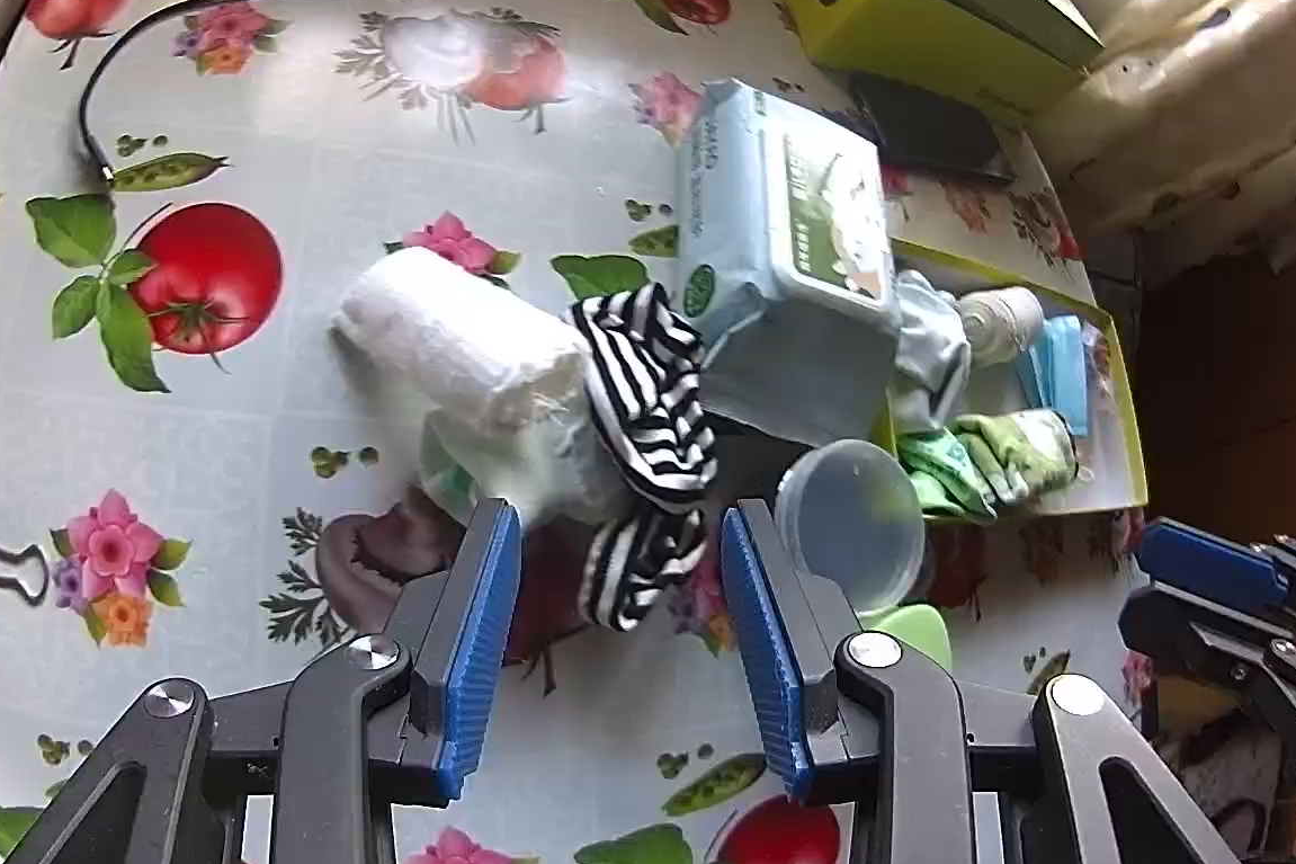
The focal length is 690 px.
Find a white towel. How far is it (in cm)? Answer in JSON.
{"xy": [484, 353], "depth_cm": 21.4}
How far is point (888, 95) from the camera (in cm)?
46.2
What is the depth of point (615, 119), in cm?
35.6
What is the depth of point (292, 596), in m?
0.22
